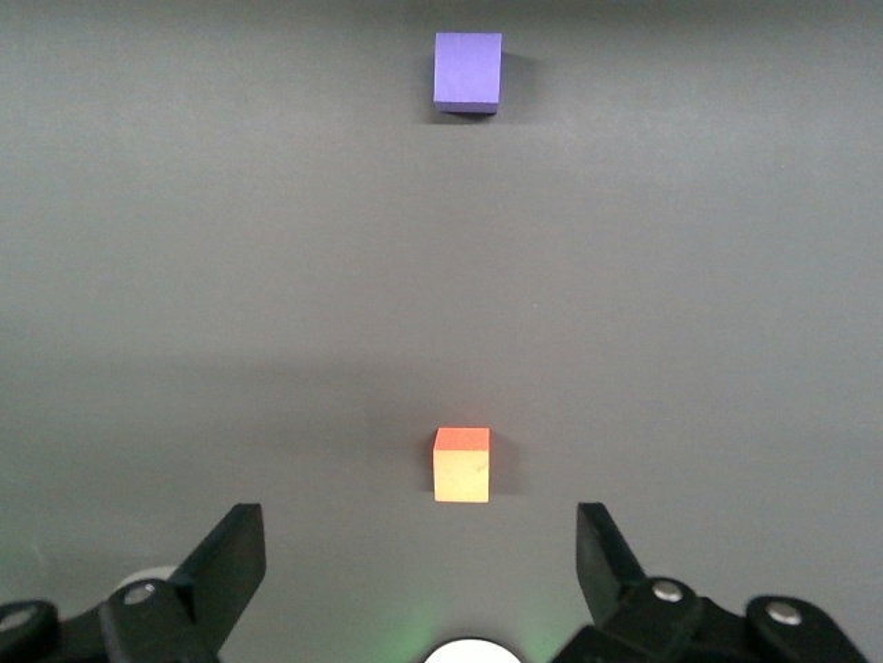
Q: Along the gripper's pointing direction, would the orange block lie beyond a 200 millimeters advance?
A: Yes.
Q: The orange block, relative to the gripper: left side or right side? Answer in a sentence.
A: With the gripper as reference, the orange block sits to the right.
